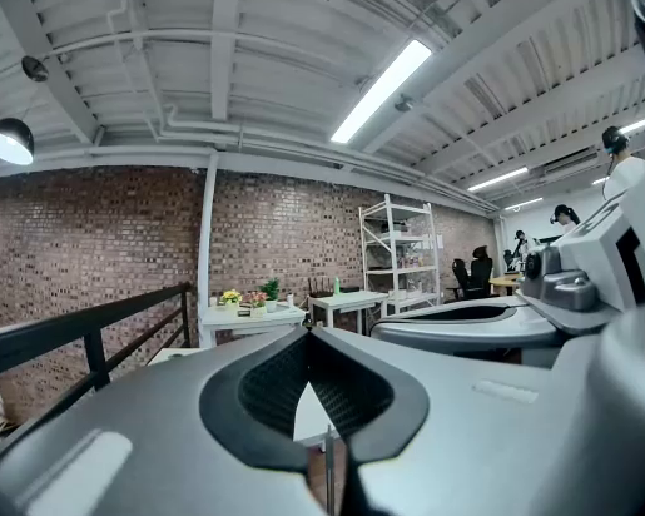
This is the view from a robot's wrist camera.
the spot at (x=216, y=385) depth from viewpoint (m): 0.05
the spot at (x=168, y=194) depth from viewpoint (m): 1.79
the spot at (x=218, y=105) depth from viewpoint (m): 1.43
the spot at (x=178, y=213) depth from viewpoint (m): 1.84
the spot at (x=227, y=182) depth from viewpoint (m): 2.11
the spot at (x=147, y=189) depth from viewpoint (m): 1.66
